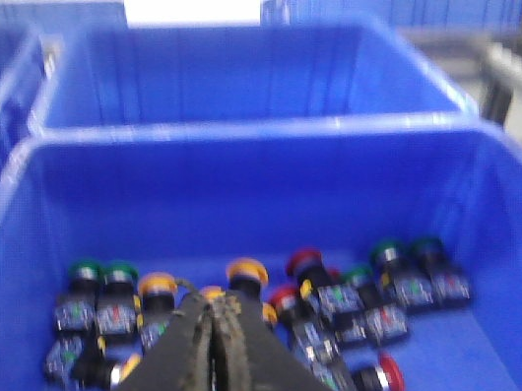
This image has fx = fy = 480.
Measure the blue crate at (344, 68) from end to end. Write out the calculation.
Actual size ≈ 42.8 cm
Edges: (49, 80), (430, 65)
Size in pixels = √((430 - 49)² + (80 - 65)²) = 381 px
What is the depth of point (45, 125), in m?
0.451
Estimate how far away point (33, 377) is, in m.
0.380
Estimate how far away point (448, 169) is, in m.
0.471
